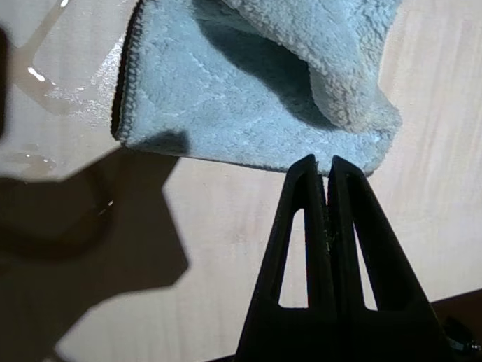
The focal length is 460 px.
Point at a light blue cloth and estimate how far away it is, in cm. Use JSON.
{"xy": [289, 108], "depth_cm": 22.0}
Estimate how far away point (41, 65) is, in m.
0.184
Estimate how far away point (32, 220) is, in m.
0.197
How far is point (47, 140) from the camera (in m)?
0.192
